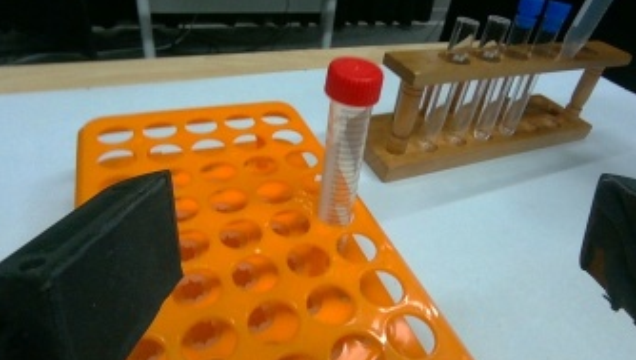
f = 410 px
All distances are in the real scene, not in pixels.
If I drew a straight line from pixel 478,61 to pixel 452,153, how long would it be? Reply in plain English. About 7.1 cm, straight-line.
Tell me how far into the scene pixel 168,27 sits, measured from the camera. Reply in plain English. I'd say 206.3 cm.
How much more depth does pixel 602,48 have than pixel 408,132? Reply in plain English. By about 5.4 cm.
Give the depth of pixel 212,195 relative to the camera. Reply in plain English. 19.9 cm from the camera.
